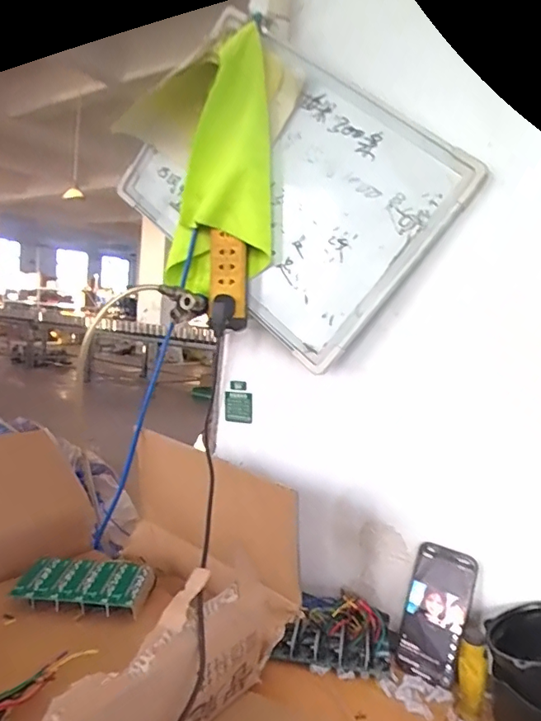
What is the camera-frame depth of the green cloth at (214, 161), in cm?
77.5
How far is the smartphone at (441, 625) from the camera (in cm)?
66.5
